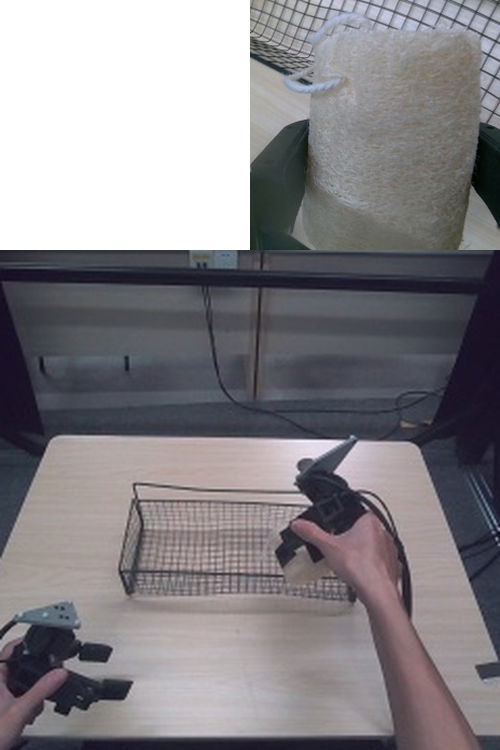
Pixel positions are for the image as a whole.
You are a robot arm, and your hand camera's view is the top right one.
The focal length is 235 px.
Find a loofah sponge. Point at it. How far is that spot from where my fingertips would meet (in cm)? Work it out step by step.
Where the fingertips would meet: pixel (384, 134), depth ≈ 11.2 cm
Loofah sponge: pixel (393, 142), depth ≈ 6.6 cm
Forward = object depth − fingertip depth = 6.6 − 11.2 = -4.6 cm
Right of the fingertips ≈ -0.1 cm
Down from the fingertips ≈ 0.0 cm
Total distance = √(forward² + right² + down²) = √((-4.6)² + (-0.1)² + 0.0²) = 4.6 cm
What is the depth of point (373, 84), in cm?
6.4
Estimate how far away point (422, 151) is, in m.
0.07
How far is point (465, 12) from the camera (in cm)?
19.6
